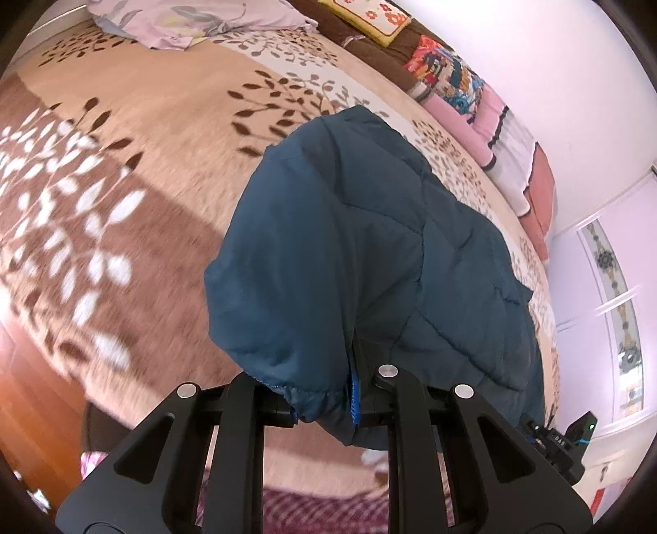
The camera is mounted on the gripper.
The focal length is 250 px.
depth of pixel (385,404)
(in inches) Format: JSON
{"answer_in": 2.7}

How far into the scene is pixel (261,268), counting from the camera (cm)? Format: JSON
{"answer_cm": 8.1}

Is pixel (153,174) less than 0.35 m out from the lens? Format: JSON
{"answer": true}

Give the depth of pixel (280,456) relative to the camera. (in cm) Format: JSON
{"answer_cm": 14.9}

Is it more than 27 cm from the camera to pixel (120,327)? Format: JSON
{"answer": false}

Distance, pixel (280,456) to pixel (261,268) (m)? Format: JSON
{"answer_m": 0.164}

